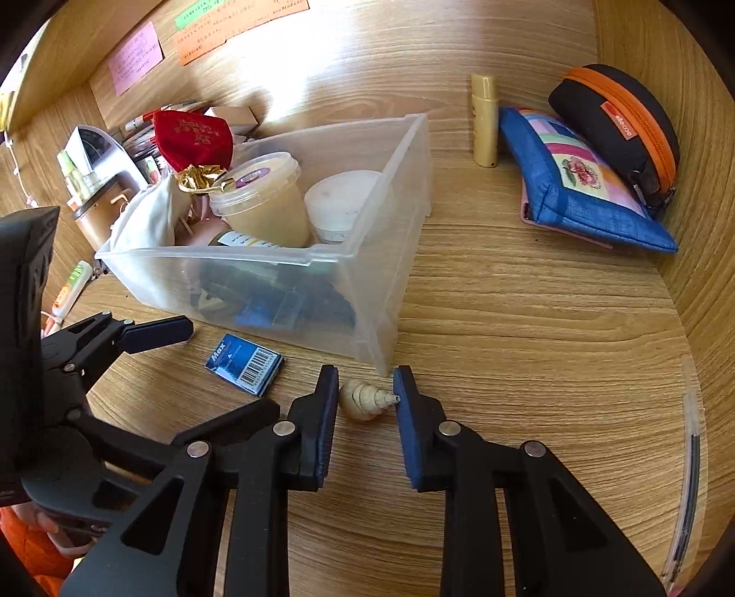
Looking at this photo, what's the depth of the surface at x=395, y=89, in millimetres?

251 mm

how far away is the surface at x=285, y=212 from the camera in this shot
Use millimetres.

175 mm

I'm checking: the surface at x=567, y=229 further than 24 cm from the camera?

No

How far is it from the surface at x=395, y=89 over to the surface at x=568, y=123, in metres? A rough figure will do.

0.19 m

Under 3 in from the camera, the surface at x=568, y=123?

No

